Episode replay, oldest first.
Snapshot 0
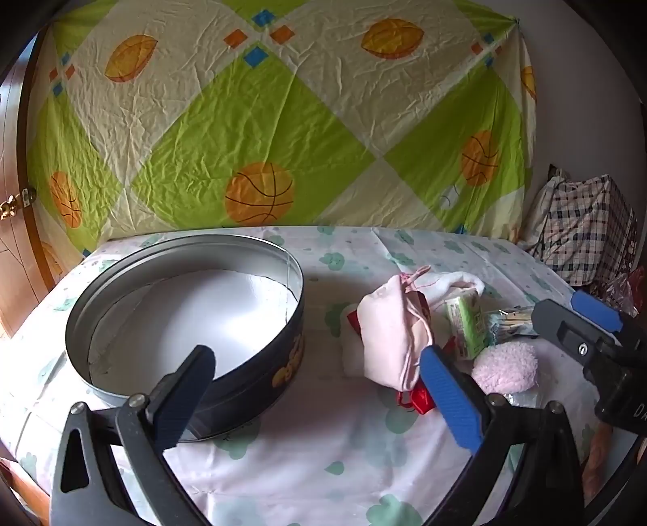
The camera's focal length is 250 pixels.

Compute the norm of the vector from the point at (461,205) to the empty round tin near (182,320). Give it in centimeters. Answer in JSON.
{"estimate_cm": 65.2}
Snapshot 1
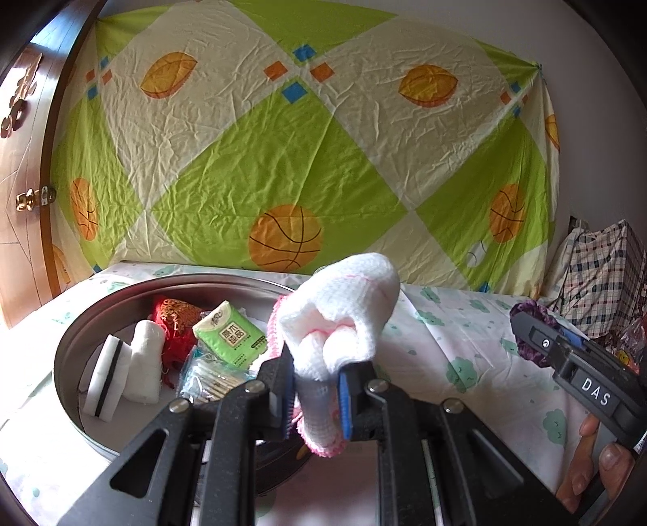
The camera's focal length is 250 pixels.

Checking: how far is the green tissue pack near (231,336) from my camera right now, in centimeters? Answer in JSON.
{"estimate_cm": 21.9}
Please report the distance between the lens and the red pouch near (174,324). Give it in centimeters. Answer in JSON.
{"estimate_cm": 23.0}
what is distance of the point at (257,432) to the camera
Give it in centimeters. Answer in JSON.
{"estimate_cm": 6.3}
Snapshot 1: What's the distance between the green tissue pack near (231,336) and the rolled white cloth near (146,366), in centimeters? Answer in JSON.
{"estimate_cm": 8.8}
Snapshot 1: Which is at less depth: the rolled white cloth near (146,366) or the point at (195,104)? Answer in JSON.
{"estimate": "rolled white cloth near (146,366)"}
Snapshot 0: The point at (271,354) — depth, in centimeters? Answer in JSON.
{"estimate_cm": 16.4}
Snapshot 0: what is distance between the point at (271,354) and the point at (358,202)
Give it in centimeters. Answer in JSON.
{"estimate_cm": 44.6}
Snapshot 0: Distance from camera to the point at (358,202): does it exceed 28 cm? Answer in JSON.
{"estimate": true}
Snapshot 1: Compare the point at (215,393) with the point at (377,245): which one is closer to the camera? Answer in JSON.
{"estimate": "point at (215,393)"}
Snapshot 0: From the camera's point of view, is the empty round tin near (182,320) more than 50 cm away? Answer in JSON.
{"estimate": false}
